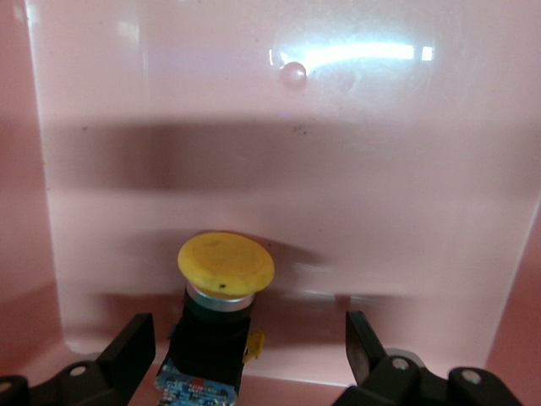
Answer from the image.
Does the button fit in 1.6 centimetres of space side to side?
no
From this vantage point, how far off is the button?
12.9 centimetres
